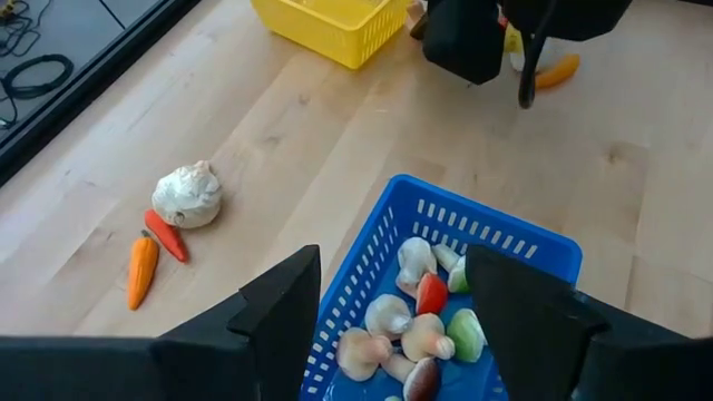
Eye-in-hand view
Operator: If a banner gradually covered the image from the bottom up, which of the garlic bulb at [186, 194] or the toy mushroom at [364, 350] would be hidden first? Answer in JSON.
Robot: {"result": "the toy mushroom"}
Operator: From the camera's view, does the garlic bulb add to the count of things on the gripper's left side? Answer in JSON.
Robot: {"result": "yes"}
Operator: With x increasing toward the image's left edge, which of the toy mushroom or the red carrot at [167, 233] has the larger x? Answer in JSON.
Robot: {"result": "the red carrot"}
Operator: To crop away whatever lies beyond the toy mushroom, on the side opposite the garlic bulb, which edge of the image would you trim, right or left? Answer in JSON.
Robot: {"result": "right"}
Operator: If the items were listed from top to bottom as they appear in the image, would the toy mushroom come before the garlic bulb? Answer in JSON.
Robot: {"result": "no"}
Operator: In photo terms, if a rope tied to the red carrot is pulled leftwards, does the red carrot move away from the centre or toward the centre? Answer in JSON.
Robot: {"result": "away from the centre"}
